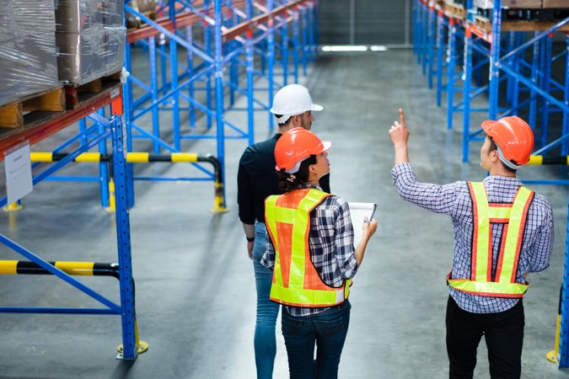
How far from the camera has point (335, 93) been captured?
20141 mm

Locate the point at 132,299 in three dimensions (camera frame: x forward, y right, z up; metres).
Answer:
(5.87, -1.12, -0.81)

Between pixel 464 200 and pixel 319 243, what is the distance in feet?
2.46

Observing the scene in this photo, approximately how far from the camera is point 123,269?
5.76m

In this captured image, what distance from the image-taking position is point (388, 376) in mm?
5723

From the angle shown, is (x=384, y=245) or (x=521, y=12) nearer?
(x=384, y=245)

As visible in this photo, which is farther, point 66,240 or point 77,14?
point 66,240

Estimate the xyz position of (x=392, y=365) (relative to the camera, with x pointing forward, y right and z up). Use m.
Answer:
(5.90, 0.80, -1.30)

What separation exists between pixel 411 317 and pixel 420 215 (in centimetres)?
317

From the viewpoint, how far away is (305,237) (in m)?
3.95

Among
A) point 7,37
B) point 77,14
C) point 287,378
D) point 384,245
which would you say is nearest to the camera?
point 7,37

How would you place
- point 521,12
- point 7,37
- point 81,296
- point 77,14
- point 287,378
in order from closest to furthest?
1. point 7,37
2. point 77,14
3. point 287,378
4. point 81,296
5. point 521,12

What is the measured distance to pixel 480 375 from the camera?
5.73 metres

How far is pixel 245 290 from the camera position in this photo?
7.45m

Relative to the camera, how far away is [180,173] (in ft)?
39.5

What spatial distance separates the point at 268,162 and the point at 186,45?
222 inches

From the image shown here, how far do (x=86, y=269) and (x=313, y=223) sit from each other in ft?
8.00

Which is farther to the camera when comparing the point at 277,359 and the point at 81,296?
the point at 81,296

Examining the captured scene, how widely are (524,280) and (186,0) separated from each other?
960 centimetres

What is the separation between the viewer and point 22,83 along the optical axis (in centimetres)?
373

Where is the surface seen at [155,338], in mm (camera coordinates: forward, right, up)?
(6391, -1037, -1203)

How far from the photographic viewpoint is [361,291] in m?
7.39

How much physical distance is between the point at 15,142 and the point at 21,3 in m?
0.66
